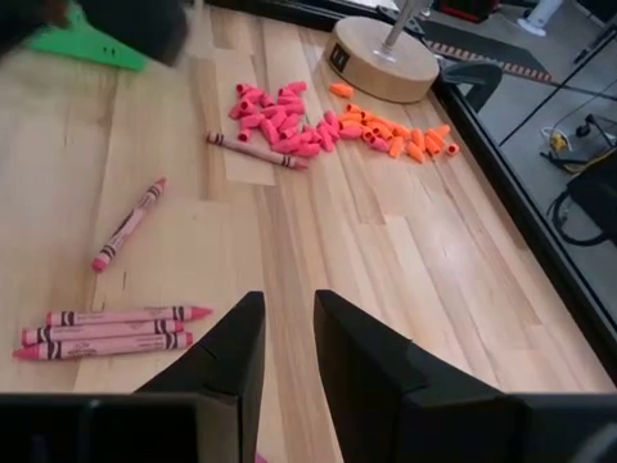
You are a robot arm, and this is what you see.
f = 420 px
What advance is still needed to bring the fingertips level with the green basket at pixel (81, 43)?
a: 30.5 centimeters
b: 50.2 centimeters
a
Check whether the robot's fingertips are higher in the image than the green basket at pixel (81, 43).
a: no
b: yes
a
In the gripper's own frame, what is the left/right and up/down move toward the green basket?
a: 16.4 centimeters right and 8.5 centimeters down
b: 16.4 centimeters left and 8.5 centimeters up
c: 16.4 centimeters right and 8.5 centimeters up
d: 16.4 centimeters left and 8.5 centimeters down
b
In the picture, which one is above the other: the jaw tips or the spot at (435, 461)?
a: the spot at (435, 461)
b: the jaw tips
b
